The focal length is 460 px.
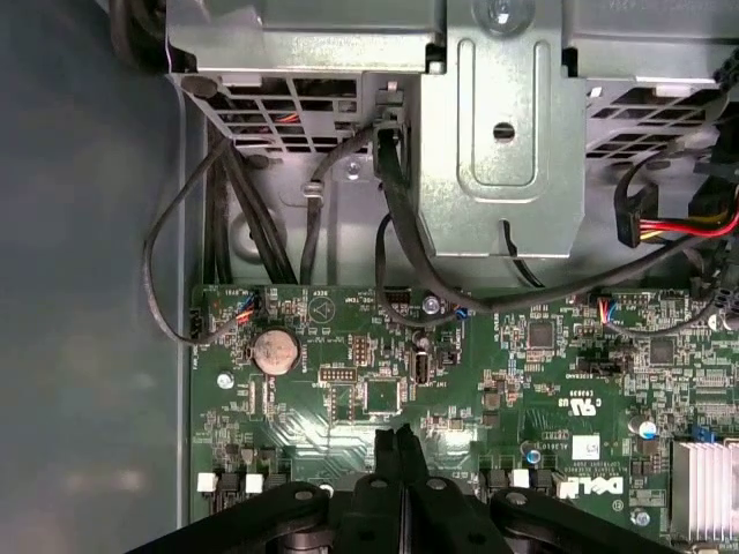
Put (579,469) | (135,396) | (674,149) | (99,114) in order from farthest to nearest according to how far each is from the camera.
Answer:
(579,469)
(674,149)
(135,396)
(99,114)

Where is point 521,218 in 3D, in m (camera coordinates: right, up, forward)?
(0.044, 0.019, 0.131)

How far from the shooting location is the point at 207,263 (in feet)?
0.729

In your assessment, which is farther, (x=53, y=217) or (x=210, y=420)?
(x=210, y=420)

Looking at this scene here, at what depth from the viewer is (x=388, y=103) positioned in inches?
6.05

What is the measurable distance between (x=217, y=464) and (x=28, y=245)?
0.137 m

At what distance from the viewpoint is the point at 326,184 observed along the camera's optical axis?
22.6cm

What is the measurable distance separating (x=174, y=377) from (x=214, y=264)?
5.7 cm

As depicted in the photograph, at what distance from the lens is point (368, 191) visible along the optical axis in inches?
8.90

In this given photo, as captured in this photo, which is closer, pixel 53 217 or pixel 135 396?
pixel 53 217

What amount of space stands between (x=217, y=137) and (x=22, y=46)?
0.092 metres

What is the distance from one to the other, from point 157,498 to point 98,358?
3.01 inches

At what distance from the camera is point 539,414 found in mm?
213

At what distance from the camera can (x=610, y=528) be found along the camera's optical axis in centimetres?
9.5

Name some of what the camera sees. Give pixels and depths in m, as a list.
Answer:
- motherboard [299, 416]: 0.211 m

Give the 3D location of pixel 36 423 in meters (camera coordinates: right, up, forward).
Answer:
(-0.083, -0.034, 0.113)

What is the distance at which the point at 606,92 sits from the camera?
14.3 centimetres

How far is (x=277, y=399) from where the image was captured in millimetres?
211
